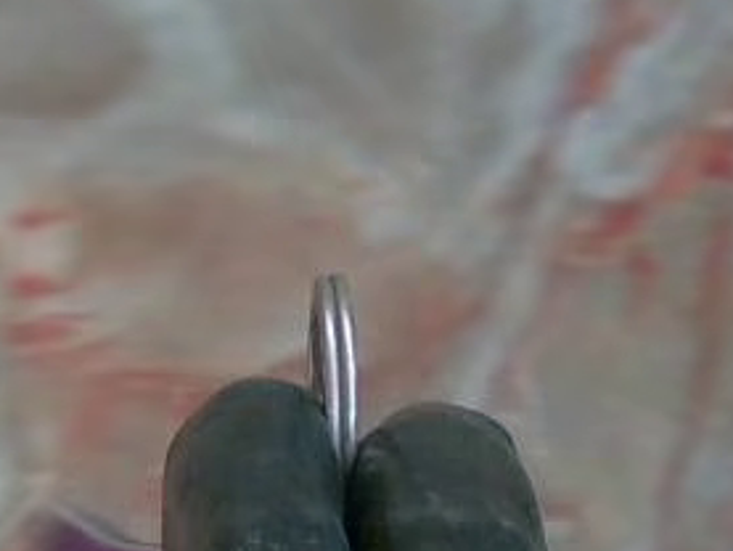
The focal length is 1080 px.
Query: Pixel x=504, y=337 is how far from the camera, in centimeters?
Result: 56.4 cm
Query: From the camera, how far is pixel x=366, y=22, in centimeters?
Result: 42.1 cm
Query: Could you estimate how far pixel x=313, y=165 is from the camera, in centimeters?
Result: 43.2 cm
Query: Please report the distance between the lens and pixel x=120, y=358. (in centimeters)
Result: 40.4 cm
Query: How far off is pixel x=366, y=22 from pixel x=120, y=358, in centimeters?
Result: 15.7 cm
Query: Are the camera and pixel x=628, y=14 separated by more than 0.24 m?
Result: yes
